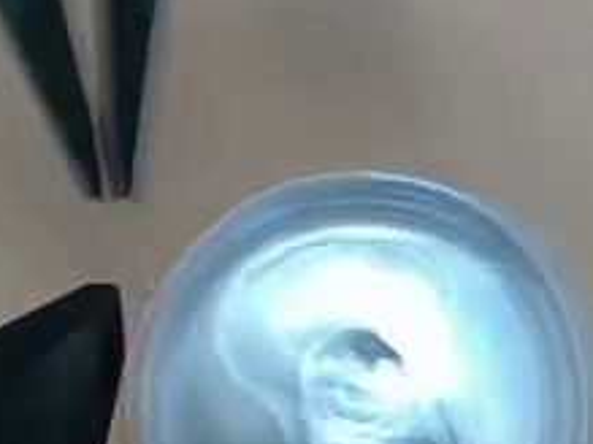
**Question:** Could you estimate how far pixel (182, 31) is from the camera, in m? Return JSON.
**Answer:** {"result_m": 0.263}

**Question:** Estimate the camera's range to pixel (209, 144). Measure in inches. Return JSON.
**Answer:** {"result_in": 9.8}

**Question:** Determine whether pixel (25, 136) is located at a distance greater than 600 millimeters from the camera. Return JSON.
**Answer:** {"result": false}

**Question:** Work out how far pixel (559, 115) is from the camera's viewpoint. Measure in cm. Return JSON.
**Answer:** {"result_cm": 24.2}

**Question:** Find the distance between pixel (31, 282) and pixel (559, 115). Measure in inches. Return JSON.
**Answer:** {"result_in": 6.0}

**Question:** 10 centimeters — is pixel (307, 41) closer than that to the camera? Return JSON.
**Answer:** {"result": false}

